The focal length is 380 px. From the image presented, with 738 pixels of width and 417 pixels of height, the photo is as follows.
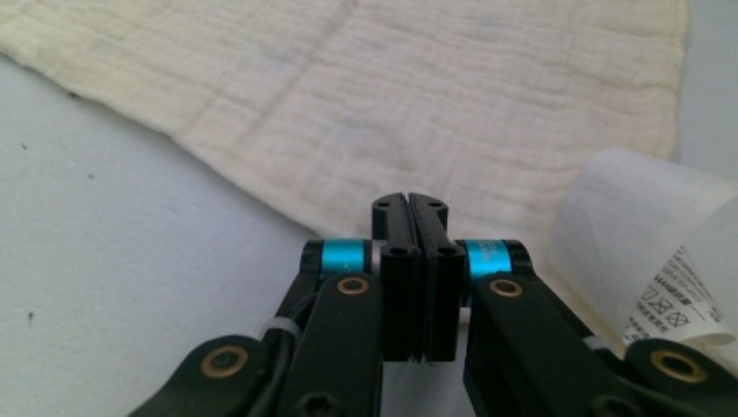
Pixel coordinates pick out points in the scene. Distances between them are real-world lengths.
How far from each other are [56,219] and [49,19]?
114 millimetres

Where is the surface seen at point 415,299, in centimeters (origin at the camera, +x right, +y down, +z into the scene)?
(1.0, 1.9, 8.0)

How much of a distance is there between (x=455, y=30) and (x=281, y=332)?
0.154 m

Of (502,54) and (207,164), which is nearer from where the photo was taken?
(207,164)

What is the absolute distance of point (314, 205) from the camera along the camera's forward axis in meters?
0.125

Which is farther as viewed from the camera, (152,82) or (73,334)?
(152,82)

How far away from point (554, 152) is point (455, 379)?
0.082m

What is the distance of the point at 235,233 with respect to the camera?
0.120 m

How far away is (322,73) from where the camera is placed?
15.5 centimetres

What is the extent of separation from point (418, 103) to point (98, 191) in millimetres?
119

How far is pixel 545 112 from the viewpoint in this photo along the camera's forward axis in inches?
5.57

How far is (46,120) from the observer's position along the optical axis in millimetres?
144

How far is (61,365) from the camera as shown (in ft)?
0.333

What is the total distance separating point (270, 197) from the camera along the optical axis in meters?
0.127

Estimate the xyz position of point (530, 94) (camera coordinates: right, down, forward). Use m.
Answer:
(0.063, -0.045, 0.148)

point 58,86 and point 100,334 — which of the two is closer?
point 100,334

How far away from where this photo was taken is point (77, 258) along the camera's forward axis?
0.383 feet
